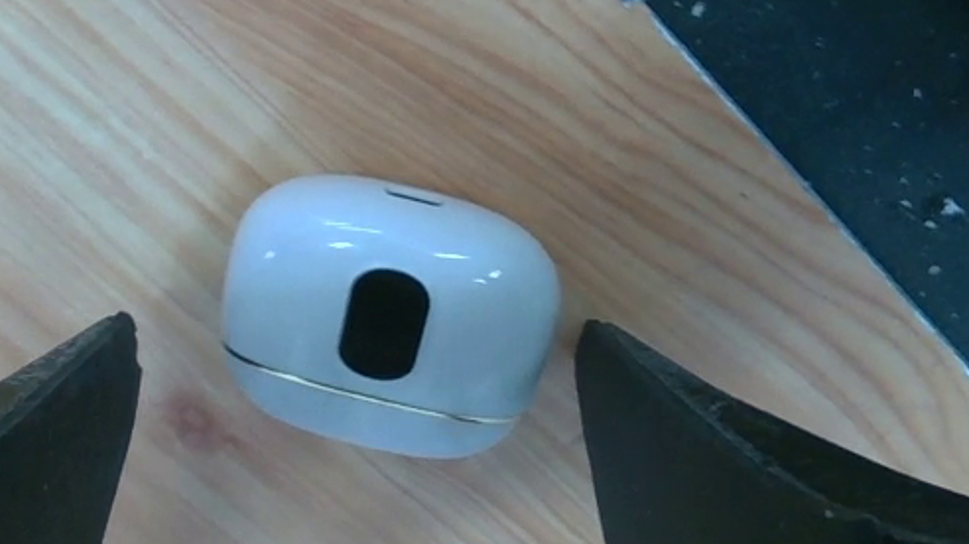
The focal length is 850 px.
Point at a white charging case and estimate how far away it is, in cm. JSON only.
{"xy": [390, 284], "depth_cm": 12.6}
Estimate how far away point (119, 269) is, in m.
0.16
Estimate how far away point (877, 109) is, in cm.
13.9
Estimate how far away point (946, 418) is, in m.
0.15
